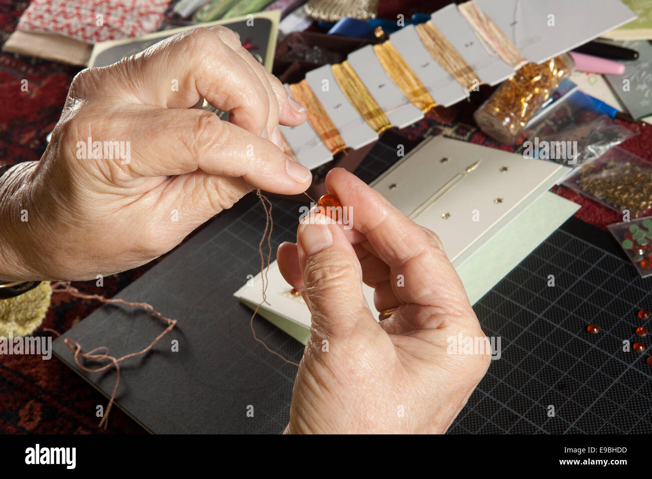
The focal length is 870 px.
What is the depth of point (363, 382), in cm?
31.3
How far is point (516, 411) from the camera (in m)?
0.400
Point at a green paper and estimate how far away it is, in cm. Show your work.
Location: (486, 254)
Opposite edges: (290, 335), (577, 210)
Span in the image = √((577 − 290)² + (335 − 210)²) = 313 px
Actual span ≈ 16.5 cm
Distance from the camera = focal length × actual span / span in the image = 870 × 16.5 / 313 = 45.9 cm
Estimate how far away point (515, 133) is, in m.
0.514
